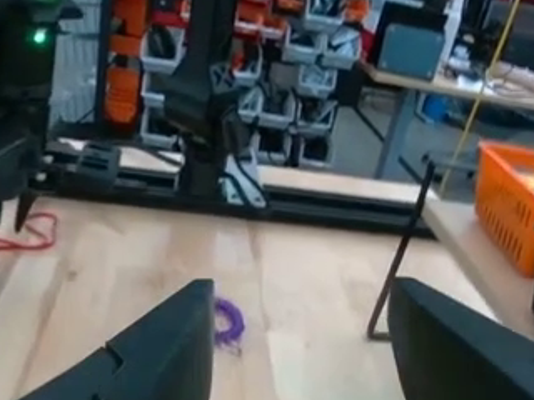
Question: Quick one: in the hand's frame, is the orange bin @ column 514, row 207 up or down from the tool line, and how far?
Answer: Down: 0.068 m

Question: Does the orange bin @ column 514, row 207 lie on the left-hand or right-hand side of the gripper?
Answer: Right

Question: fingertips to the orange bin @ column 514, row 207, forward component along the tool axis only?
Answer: 0.236 m

